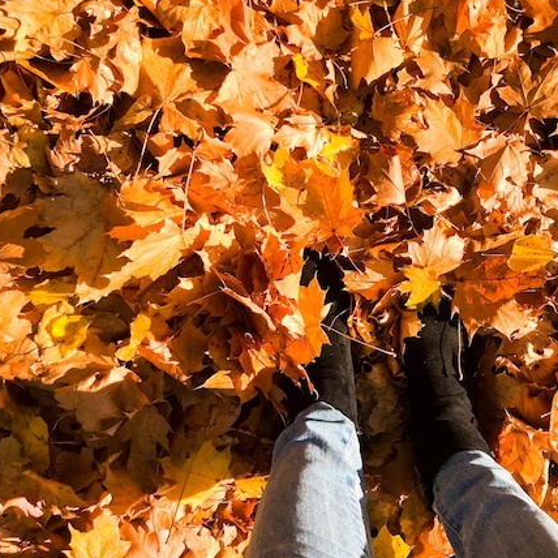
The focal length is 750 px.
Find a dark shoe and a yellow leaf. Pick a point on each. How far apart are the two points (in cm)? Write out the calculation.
Dark shoe: pixel (440, 393), depth: about 101.1 cm
Yellow leaf: pixel (196, 475), depth: about 96.0 cm
Offset across the image: about 33.3 cm
Depth offset = 101.1 - 96.0 = 5.1 cm
Total distance = sqrt(offset across the image^2 + depth offset^2) = sqrt(33.3^2 + 5.1^2) = 33.7 cm
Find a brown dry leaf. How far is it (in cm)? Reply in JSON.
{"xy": [447, 129], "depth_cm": 98.4}
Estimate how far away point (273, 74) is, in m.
0.958
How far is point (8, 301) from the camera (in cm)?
88.8
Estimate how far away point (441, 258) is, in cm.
97.8
